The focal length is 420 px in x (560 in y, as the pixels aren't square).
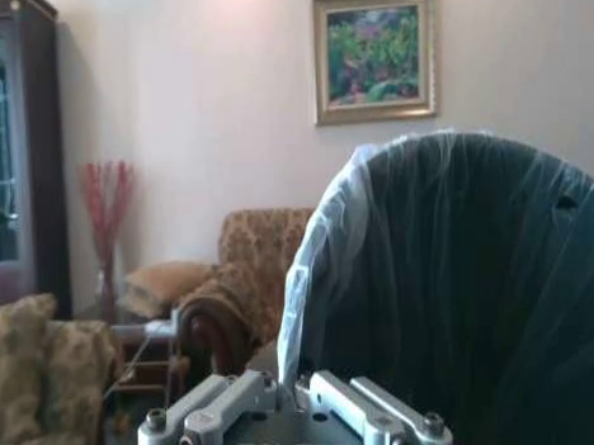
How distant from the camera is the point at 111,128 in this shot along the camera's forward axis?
9.062 ft

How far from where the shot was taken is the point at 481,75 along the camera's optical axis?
2.789 meters

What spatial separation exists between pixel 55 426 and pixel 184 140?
1.763 meters

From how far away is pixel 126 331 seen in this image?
2.077 m

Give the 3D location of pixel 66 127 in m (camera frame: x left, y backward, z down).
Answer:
(1.629, -2.762, -0.505)

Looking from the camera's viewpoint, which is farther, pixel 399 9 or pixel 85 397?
pixel 399 9

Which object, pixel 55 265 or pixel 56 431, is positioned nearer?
pixel 56 431

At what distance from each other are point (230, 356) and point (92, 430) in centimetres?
70.8

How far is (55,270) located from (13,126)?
0.739 m

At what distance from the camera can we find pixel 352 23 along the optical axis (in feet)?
9.021

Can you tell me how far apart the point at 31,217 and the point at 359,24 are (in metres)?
2.269

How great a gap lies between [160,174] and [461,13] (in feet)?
7.014

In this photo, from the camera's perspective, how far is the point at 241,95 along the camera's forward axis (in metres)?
2.764

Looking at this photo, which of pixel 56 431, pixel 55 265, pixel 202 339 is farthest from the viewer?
pixel 55 265

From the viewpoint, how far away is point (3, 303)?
2322mm

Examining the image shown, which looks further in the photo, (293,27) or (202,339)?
(293,27)

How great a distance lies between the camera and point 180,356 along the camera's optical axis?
1.912m

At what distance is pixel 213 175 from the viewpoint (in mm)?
2766

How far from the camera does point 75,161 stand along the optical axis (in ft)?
9.064

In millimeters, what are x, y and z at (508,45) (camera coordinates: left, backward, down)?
(-1343, -2788, -856)

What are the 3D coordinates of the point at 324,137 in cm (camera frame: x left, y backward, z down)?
(-16.7, -277.4, -42.4)

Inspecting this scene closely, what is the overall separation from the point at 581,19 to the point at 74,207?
3478 millimetres

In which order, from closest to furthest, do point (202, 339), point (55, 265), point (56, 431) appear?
point (56, 431), point (202, 339), point (55, 265)
